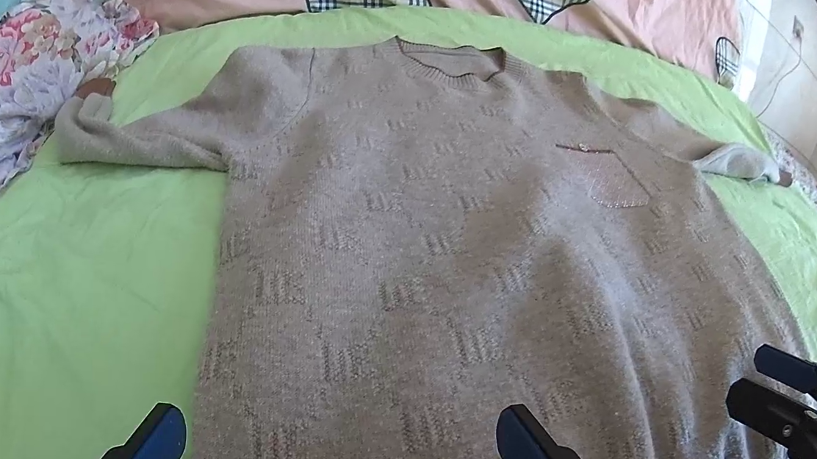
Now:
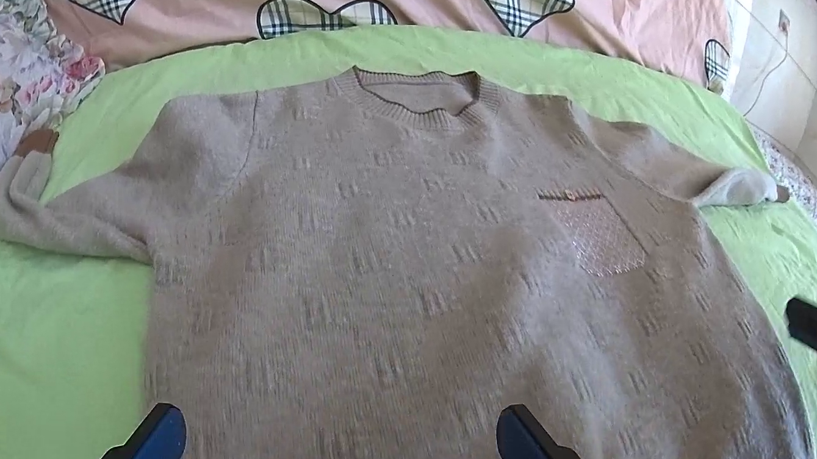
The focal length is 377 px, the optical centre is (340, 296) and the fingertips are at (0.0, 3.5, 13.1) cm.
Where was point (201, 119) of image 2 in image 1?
[268, 64]
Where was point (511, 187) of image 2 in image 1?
[532, 135]
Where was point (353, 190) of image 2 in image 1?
[401, 126]
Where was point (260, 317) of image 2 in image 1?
[330, 199]
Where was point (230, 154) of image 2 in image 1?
[294, 93]
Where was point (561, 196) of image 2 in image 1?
[575, 147]
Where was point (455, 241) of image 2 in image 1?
[487, 166]
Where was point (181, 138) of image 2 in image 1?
[250, 78]
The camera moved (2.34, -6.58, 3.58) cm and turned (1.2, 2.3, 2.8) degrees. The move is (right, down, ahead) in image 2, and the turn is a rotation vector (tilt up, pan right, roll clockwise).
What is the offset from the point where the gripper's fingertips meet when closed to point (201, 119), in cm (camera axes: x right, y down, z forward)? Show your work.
Match in image 1: (268, 64)
Lens distortion: too large to triangulate
Estimated depth ≈ 28.0 cm
Right of the camera ≈ -11.9 cm
Down from the camera ≈ -15.1 cm
Offset = (right, down, depth) − fingertips = (-11.9, -15.1, 28.0) − (0.0, 3.5, 13.1) = (-11.9, -18.6, 14.9) cm
Between the fingers? no
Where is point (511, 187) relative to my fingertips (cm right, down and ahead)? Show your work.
Match in image 1: (532, 135)
Lens distortion: too large to triangulate
Estimated depth ≈ 27.3 cm
Right of the camera ≈ 13.7 cm
Down from the camera ≈ -8.9 cm
Offset = (right, down, depth) − fingertips = (13.7, -8.9, 27.3) − (0.0, 3.5, 13.1) = (13.7, -12.4, 14.2) cm
Between the fingers? no
